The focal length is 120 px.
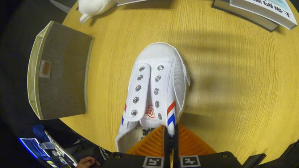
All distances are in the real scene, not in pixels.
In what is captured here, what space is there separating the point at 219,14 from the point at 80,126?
59.9 cm

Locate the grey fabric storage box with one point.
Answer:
(60, 70)

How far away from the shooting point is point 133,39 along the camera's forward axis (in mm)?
277

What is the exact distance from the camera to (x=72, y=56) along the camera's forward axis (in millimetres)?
290

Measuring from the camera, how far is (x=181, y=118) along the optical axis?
0.230 m

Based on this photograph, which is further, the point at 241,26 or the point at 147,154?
the point at 241,26

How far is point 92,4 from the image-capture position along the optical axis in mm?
250

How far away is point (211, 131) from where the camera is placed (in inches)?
8.06

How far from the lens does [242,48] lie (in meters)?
0.176

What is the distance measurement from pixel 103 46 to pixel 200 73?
0.280 meters

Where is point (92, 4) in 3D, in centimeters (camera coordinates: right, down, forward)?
(-19.2, -26.7, 25.1)

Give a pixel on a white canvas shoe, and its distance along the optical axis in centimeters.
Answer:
(157,85), 15.0 centimeters

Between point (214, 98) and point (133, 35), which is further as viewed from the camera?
point (133, 35)

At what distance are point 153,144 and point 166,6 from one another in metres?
0.328

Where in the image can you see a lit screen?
(32, 147)

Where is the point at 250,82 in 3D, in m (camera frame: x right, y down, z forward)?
(0.197, -0.001, 0.172)

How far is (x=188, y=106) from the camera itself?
0.225m

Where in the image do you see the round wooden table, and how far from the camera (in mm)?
(243, 89), 178 mm

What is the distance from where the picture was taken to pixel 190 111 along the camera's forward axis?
8.80 inches

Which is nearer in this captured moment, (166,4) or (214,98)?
(214,98)

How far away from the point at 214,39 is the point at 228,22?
2.54 inches
